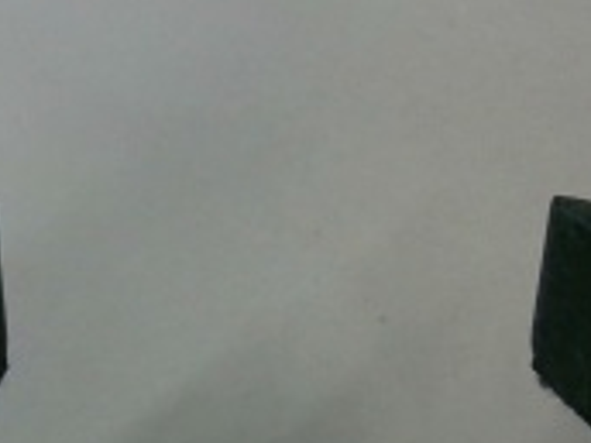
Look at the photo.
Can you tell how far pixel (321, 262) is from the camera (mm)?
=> Maybe 157 mm.
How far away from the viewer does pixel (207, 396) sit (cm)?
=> About 13.8 cm.
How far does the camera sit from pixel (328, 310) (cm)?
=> Looks like 15.1 cm.
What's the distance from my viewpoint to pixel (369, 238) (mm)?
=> 162 mm or so.
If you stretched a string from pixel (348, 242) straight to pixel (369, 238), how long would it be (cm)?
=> Around 0.5 cm.
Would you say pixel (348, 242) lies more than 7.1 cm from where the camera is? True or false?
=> True.
